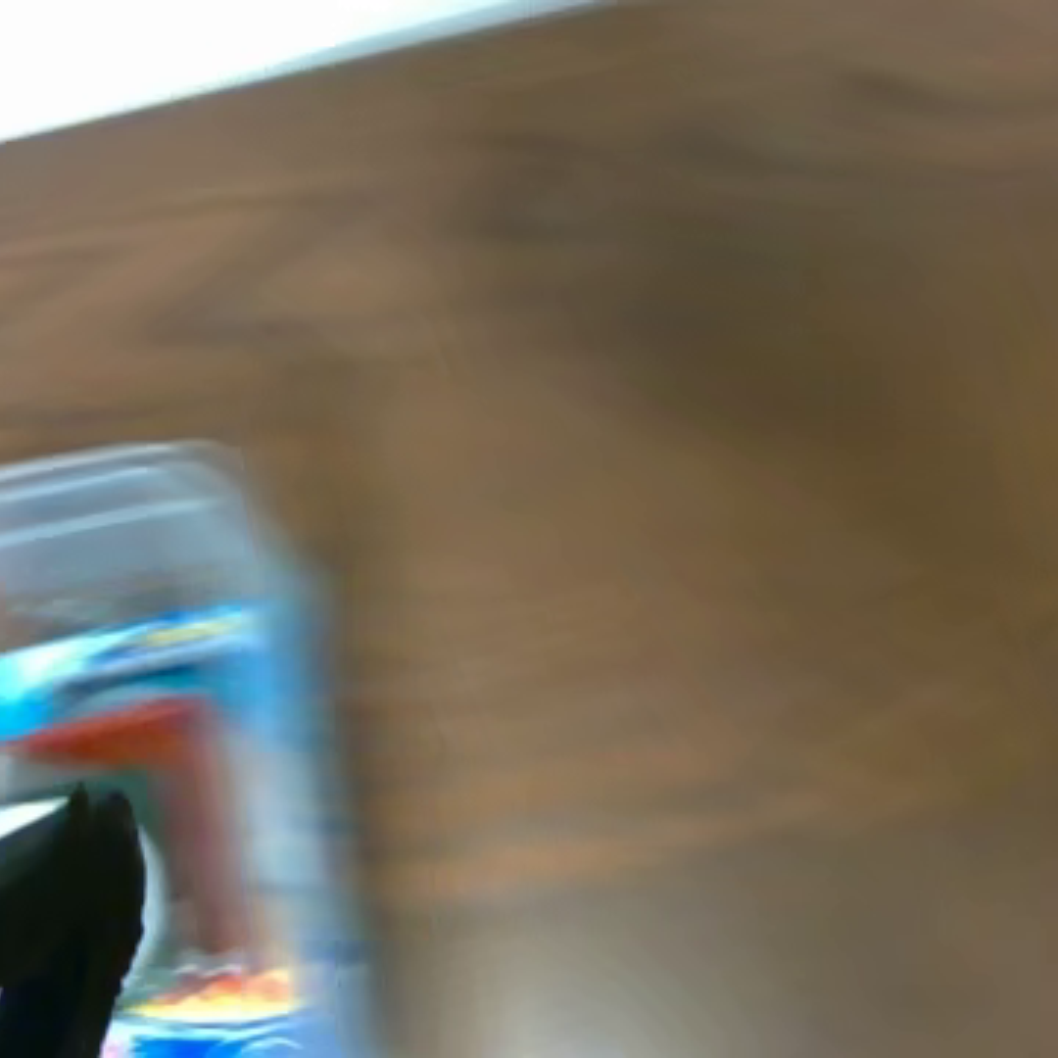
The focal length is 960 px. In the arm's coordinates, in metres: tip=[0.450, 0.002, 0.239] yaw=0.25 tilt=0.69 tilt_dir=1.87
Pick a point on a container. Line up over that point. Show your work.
Container: pixel (136, 645)
Spot straight below the gripper: (641, 803)
Error right in the image ≈ -0.172 m
Error up in the image ≈ 0.052 m
Image right, in the arm's axes = (cos(yaw), sin(yaw)) = (cos(0.25), sin(0.25)) = (0.969, 0.247)
Image up, in the arm's axes = (-sin(yaw), cos(yaw)) = (-0.247, 0.969)
Move = error right × image right + error up × image up = -0.172 × (0.969, 0.247) + 0.052 × (-0.247, 0.969) = (-0.180, 0.008) m
Target = tip + move = (0.450, 0.002) + (-0.180, 0.008) = (0.270, 0.010) m
Distance to move = √((-0.180)² + 0.008²) = 0.180 m
Already lined up (within 0.02 m)? 0.180 ≥ 0.02, so no
